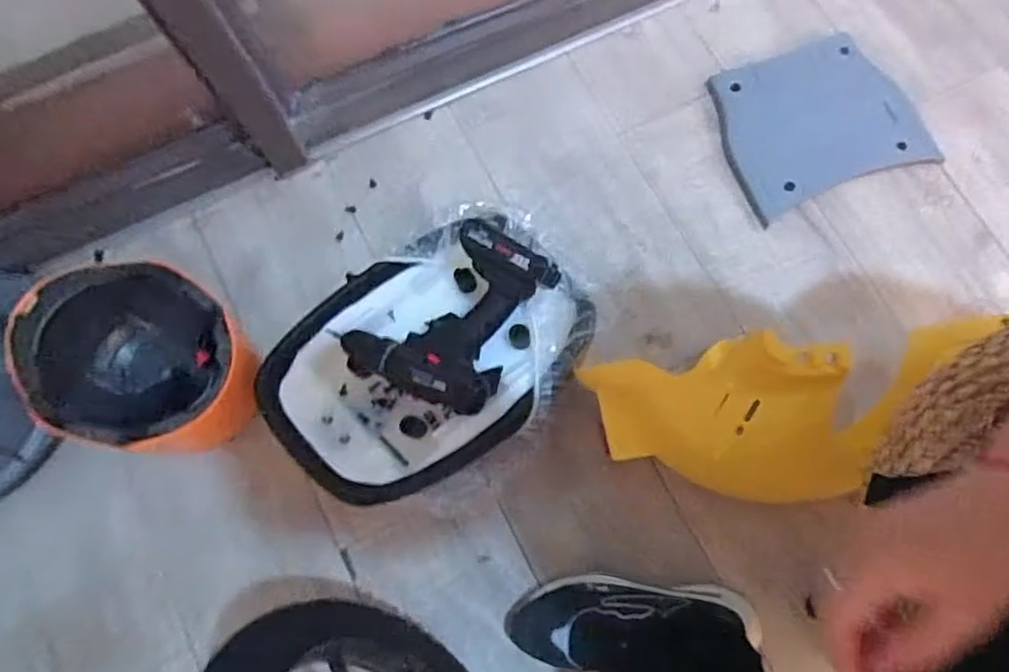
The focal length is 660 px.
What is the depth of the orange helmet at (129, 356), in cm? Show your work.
Opposite edges: (4, 358), (257, 358)
True size: about 30.2 cm
Size in pixels = 257 - 4 = 253 px
Depth = focal length * true size / size in pixels = 660 * 30.2 / 253 = 78.8 cm
